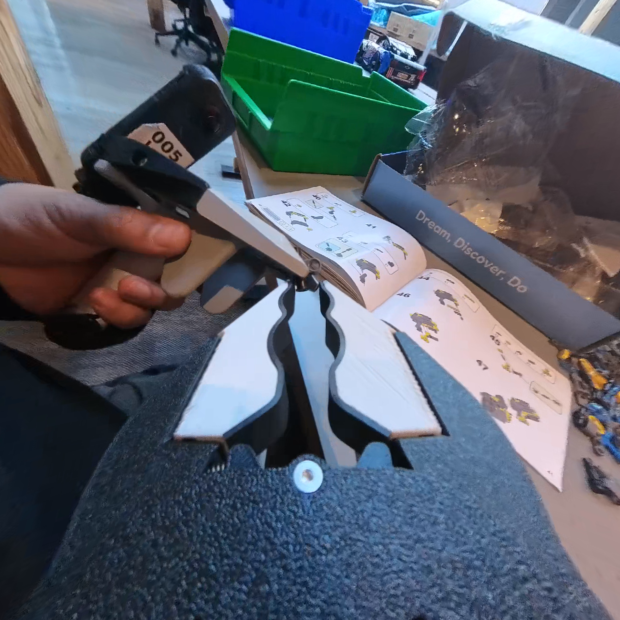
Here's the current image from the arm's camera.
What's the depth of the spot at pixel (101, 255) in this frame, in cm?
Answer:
I'd say 15.8 centimetres.
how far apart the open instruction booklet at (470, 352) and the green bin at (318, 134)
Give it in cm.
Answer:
Estimated: 31.6 centimetres.
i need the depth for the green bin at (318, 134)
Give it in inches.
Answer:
About 13.3 inches.
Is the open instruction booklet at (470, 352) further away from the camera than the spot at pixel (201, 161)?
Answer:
No
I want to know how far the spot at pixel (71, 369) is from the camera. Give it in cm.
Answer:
74.1 centimetres or so.
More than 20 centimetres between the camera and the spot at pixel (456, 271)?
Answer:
Yes
